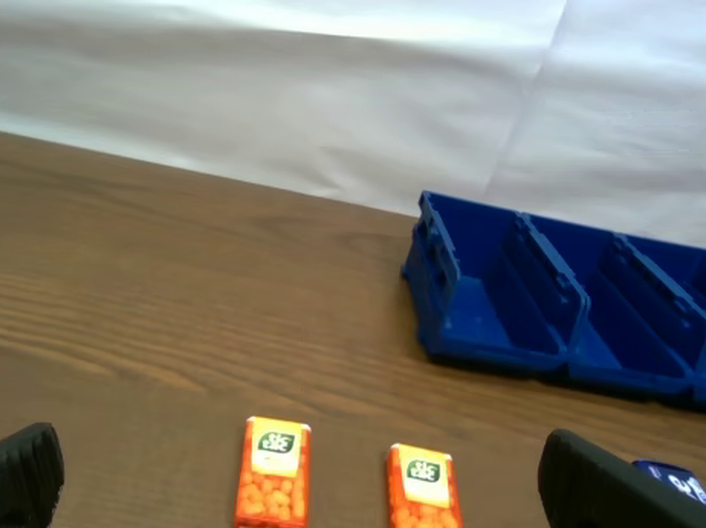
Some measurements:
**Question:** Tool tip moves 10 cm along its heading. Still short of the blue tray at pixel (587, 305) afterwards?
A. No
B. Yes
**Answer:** B

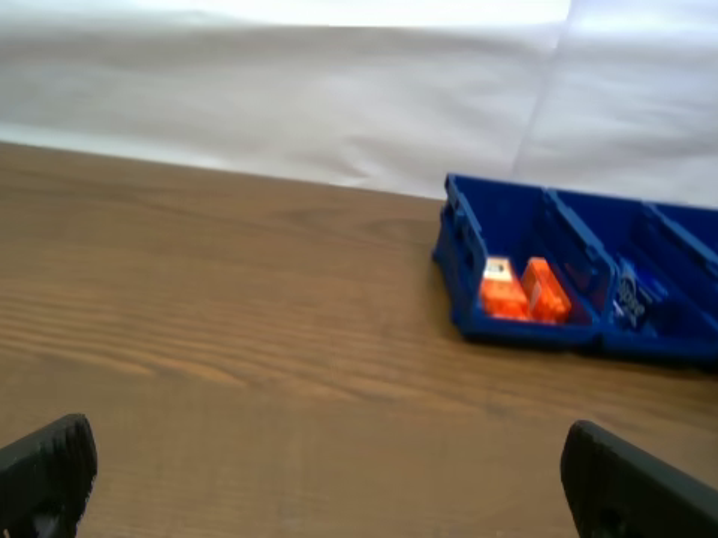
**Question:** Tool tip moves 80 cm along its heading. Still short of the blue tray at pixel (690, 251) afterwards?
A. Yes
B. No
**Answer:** B

